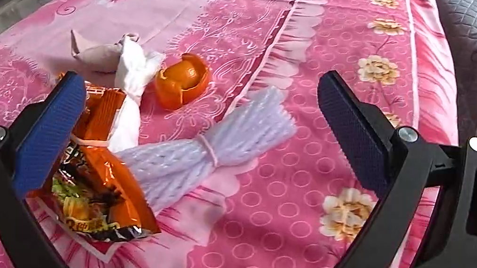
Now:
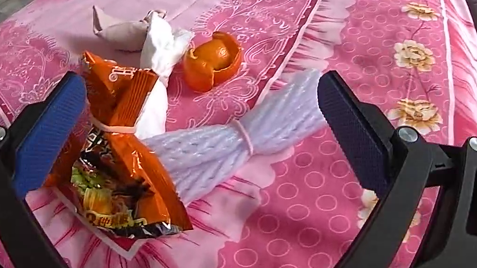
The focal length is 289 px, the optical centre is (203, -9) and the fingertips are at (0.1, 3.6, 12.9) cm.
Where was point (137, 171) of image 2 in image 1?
[110, 180]
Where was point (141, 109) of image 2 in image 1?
[112, 125]
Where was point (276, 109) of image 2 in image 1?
[238, 124]
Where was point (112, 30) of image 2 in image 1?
[89, 53]
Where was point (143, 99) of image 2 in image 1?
[112, 115]
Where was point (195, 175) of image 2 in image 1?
[163, 185]
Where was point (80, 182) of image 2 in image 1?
[60, 192]
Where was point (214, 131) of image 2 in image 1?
[180, 145]
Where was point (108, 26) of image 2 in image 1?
[85, 49]
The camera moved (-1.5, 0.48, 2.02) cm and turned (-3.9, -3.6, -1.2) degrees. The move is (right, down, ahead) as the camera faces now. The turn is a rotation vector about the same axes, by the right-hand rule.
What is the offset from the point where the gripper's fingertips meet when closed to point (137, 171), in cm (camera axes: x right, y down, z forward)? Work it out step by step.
In image 1: (110, 180)
Lens distortion: too large to triangulate
Depth ≈ 14.6 cm
Right of the camera ≈ -3.9 cm
Down from the camera ≈ 10.8 cm
Offset = (right, down, depth) - fingertips = (-3.9, 10.8, 14.6) - (0.1, 3.6, 12.9) = (-4.0, 7.2, 1.7) cm
Is that point where the fingertips would close? no
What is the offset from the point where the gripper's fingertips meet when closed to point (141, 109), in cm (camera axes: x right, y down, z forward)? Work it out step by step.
In image 1: (112, 125)
Lens distortion: too large to triangulate
Depth ≈ 17.1 cm
Right of the camera ≈ -4.0 cm
Down from the camera ≈ 7.6 cm
Offset = (right, down, depth) - fingertips = (-4.0, 7.6, 17.1) - (0.1, 3.6, 12.9) = (-4.1, 4.0, 4.2) cm
Is that point where the fingertips would close? no
